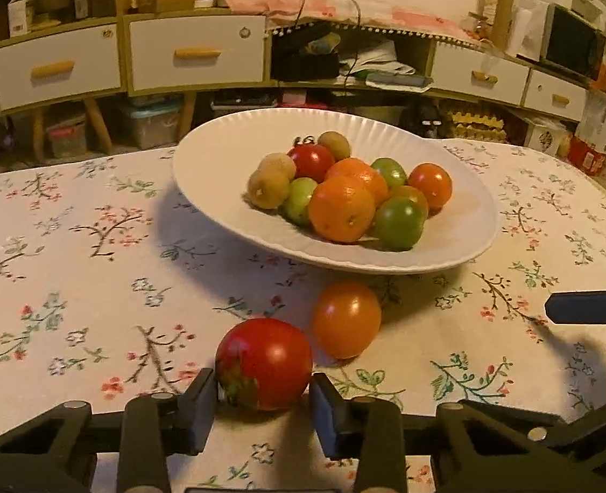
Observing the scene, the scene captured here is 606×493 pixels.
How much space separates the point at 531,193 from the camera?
35.5 cm

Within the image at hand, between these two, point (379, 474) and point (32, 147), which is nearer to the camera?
point (379, 474)

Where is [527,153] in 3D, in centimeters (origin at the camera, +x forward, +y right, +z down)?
(44.5, 28.7, -12.4)

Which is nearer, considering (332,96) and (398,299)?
(398,299)

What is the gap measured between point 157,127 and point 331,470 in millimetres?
1109

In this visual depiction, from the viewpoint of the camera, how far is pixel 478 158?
0.40 meters

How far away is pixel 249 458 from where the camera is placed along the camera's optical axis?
137 millimetres

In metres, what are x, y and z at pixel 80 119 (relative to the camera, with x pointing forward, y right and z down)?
(0.974, -0.613, -0.376)

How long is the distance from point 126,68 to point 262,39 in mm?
367

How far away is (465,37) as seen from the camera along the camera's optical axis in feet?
3.75

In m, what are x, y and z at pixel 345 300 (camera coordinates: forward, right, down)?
(0.176, 0.019, 0.023)

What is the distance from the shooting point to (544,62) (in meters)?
1.23

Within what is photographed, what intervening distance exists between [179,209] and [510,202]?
28.1cm

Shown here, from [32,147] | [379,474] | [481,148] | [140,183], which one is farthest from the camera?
[32,147]

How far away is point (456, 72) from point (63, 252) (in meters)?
1.32

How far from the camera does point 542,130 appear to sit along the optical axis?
4.616 ft

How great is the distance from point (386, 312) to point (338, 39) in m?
1.03

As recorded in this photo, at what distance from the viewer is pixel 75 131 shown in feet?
3.23

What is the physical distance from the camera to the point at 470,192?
261 mm

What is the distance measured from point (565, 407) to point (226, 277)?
0.639 feet

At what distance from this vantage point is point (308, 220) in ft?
0.77

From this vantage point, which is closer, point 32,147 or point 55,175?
point 55,175

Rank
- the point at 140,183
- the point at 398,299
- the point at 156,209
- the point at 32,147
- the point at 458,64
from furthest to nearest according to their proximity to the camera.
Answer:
the point at 458,64
the point at 32,147
the point at 140,183
the point at 156,209
the point at 398,299
